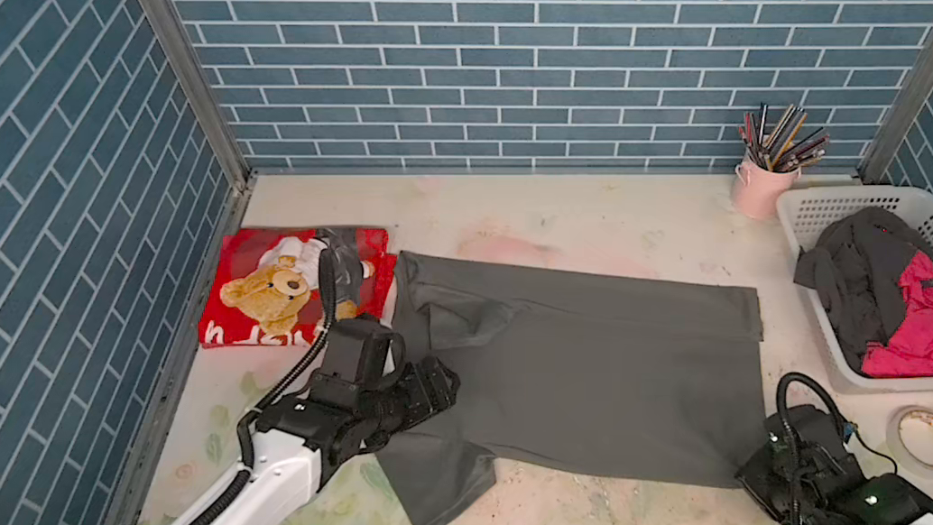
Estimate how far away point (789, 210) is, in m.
1.050
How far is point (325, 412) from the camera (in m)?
0.619
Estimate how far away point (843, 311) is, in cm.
93.3
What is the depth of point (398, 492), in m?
0.860
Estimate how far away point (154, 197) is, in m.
1.002
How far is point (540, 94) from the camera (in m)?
1.142
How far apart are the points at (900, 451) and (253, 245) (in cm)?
98.6
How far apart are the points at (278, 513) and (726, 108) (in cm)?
94.4
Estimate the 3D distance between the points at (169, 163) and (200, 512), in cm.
71.6
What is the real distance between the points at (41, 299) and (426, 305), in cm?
47.9
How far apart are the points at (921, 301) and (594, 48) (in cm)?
62.0
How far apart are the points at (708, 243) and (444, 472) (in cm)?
58.2
